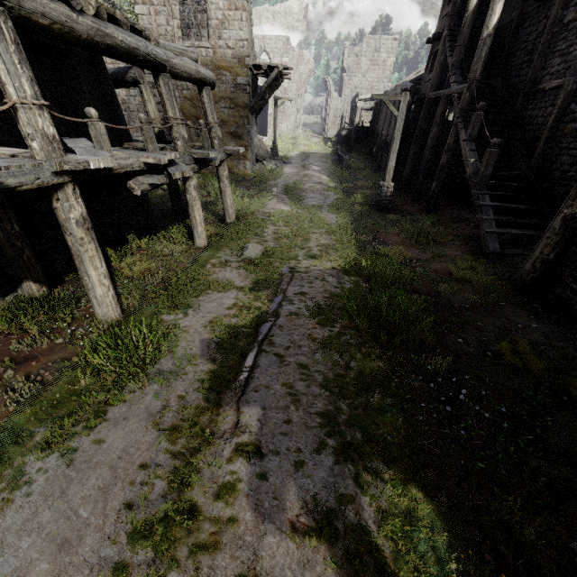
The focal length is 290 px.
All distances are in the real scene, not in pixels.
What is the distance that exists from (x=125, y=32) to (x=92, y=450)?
7.81 m

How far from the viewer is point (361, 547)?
2.55m

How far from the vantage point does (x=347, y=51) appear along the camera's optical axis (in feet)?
130

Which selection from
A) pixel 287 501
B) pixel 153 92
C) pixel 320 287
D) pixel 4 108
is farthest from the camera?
pixel 153 92

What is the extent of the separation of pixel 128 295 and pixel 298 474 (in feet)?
17.9

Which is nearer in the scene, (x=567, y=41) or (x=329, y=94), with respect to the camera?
(x=567, y=41)

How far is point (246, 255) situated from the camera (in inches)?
310

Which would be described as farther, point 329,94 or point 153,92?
point 329,94

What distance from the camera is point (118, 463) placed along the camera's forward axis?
306cm

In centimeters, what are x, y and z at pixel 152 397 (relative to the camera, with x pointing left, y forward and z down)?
(181, 384, 145)

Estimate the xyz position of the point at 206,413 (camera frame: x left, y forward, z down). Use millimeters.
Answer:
(1050, 3713, 1607)

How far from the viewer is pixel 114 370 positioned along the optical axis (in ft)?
13.3

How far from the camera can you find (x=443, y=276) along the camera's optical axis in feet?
25.7

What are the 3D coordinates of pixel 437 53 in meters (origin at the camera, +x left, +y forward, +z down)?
(-7.66, 14.82, -12.06)

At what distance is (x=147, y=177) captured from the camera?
21.3 ft

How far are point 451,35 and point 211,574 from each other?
20.5m

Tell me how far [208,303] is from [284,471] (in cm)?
371

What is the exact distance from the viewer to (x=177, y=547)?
251 centimetres

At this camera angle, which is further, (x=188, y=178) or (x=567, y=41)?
(x=567, y=41)

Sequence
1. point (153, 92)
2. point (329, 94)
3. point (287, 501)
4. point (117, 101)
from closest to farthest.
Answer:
point (287, 501) < point (117, 101) < point (153, 92) < point (329, 94)

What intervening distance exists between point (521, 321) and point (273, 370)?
544 cm

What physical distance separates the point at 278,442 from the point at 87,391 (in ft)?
8.43

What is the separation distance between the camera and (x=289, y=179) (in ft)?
61.1
